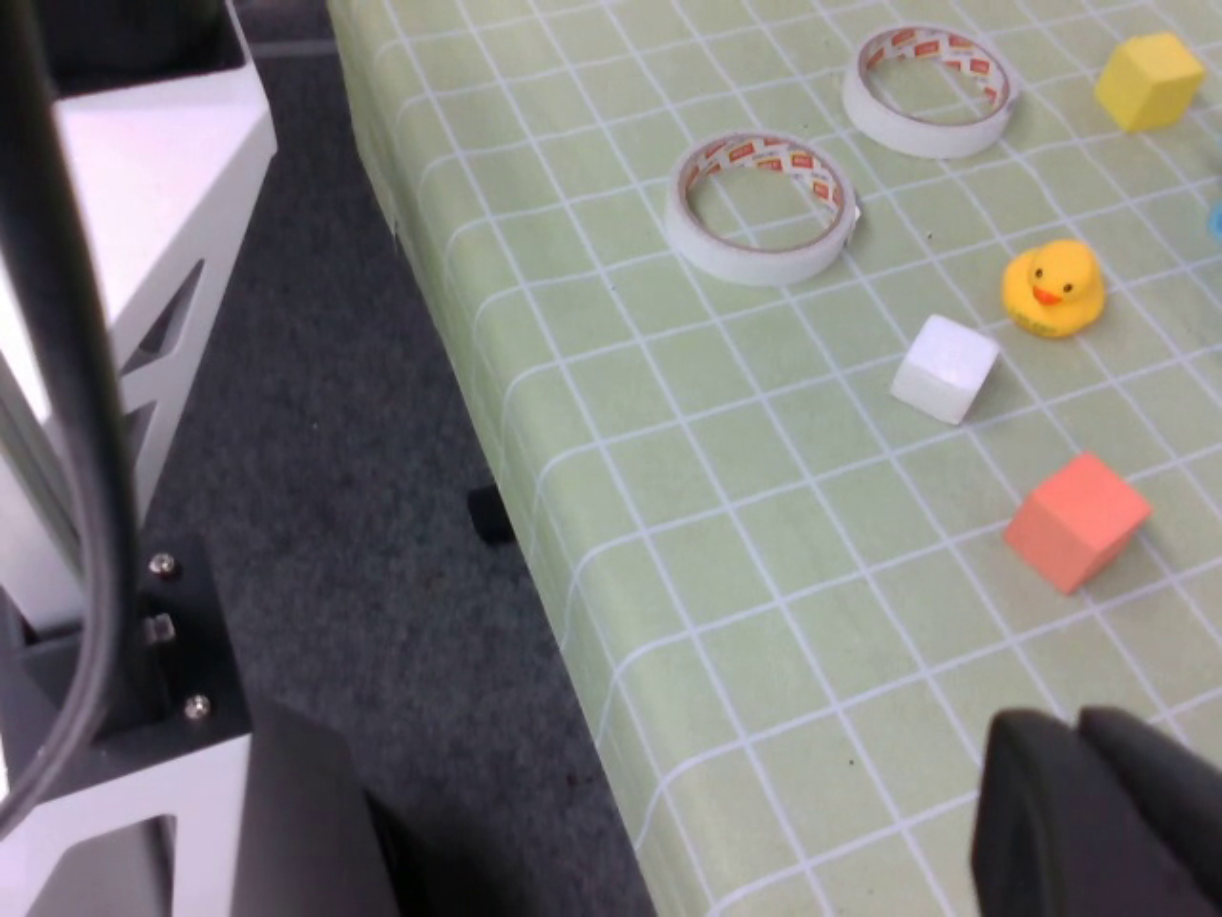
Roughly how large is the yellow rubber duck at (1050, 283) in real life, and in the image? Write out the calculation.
True size: about 4.2 cm
Edge pixels: (1037, 249), (1070, 333)
Apparent size = sqrt((1070 - 1037)^2 + (333 - 249)^2) = 90 px
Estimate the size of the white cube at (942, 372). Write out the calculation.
True size: about 4.0 cm
Edge pixels: (923, 409), (966, 328)
Apparent size = sqrt((966 - 923)^2 + (409 - 328)^2) = 92 px
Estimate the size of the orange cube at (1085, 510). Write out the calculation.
True size: about 4.9 cm
Edge pixels: (1035, 569), (1115, 477)
Apparent size = sqrt((1115 - 1035)^2 + (569 - 477)^2) = 122 px
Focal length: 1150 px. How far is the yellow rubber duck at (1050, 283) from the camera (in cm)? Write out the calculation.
Depth = focal length * true size / apparent size = 1150 * 4.2 / 90 = 53.7 cm
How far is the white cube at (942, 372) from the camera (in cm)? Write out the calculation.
Depth = focal length * true size / apparent size = 1150 * 4.0 / 92 = 50.0 cm
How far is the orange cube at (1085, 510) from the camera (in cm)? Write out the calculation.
Depth = focal length * true size / apparent size = 1150 * 4.9 / 122 = 46.2 cm
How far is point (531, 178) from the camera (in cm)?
59.9
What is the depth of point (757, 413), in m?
0.53
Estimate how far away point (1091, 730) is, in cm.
10.7
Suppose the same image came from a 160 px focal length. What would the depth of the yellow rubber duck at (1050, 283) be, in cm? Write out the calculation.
Depth = focal length * true size / apparent size = 160 * 4.2 / 90 = 7.5 cm
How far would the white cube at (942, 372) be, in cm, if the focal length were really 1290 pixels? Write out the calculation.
Depth = focal length * true size / apparent size = 1290 * 4.0 / 92 = 56.1 cm
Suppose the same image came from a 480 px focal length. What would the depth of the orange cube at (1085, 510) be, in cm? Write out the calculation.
Depth = focal length * true size / apparent size = 480 * 4.9 / 122 = 19.3 cm
